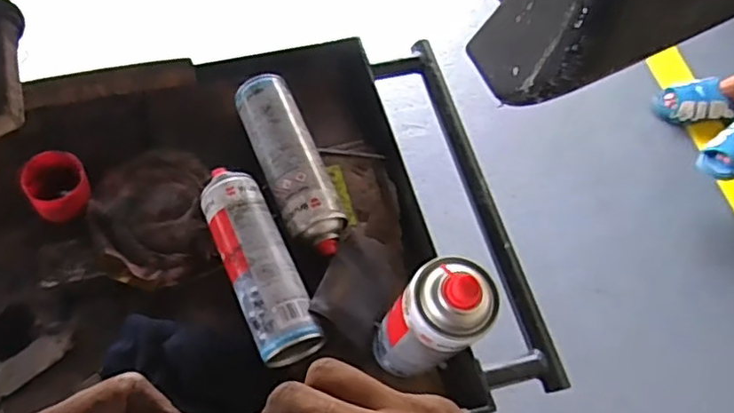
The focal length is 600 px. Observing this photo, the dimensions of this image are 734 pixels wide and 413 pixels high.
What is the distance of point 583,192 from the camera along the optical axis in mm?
1573

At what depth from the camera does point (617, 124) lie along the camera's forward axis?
162.4 centimetres

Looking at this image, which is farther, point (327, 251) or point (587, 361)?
point (587, 361)

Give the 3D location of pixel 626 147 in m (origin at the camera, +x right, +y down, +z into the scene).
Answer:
(0.628, -0.145, 1.618)

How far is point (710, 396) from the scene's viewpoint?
141.2 cm

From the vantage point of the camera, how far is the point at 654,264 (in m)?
1.55

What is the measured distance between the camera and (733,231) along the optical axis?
5.375ft

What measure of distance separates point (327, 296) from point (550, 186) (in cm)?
110.2

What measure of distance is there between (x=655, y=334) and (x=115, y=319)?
126.5cm

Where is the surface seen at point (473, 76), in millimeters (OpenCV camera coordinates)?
(262, -334, 1616)

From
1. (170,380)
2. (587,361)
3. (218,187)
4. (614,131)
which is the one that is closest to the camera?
(170,380)

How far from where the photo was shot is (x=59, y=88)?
632 millimetres

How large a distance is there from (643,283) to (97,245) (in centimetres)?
130.5

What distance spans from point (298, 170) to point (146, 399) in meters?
0.41

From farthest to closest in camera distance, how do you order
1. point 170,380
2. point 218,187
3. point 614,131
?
point 614,131, point 218,187, point 170,380

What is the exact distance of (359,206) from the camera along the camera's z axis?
693 mm

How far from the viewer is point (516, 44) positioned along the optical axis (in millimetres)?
230

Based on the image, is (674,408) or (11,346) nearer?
(11,346)

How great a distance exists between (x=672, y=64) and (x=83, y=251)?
1.73 meters

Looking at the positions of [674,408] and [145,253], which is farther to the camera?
[674,408]

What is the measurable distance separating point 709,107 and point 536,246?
676 millimetres

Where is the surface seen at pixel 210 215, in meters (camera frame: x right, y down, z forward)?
(-0.164, 0.009, 0.608)

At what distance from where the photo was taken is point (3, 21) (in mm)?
262
